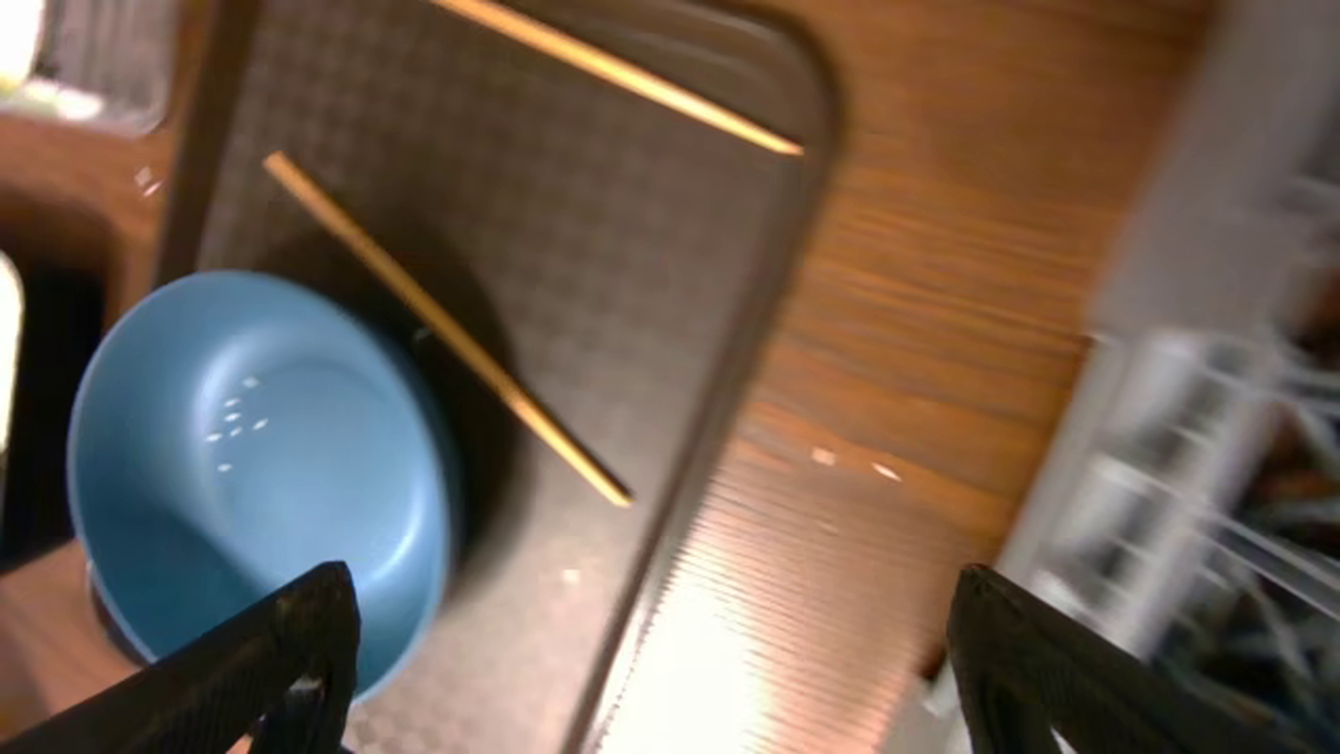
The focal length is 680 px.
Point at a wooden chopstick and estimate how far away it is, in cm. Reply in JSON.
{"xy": [296, 181], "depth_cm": 33.4}
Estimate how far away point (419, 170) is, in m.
0.32
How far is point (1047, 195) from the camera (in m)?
0.26
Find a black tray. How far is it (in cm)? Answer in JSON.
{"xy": [589, 220], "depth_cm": 29.9}
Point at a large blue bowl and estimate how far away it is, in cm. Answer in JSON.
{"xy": [258, 463], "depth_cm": 35.2}
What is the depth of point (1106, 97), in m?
0.25
